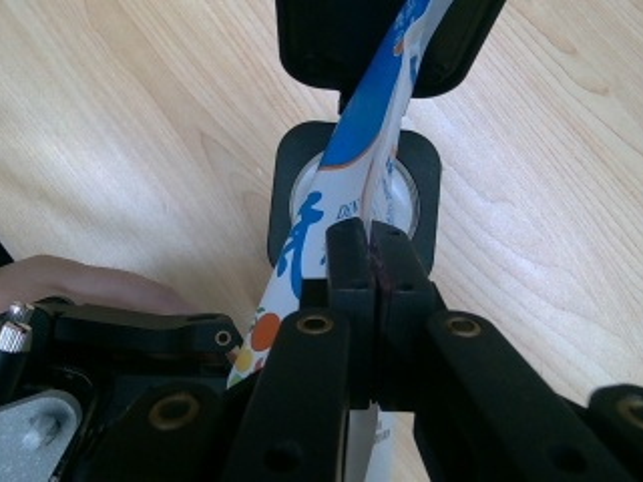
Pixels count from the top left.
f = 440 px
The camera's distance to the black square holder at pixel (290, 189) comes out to 191 mm.
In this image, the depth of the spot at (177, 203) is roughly 273 mm.
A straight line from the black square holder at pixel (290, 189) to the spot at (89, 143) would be 160 mm long.
